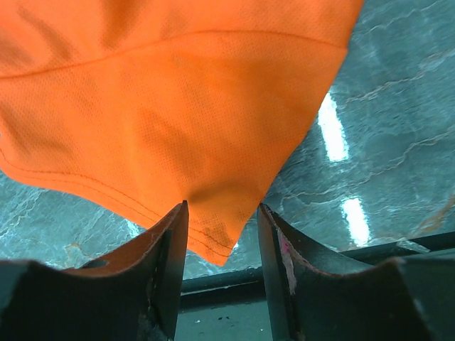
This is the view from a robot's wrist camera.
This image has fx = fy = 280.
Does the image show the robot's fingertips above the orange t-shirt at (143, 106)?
No.
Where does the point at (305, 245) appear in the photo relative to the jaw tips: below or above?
Below.
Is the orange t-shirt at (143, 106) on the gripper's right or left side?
Left.
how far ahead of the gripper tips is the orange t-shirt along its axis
About 1.8 inches.
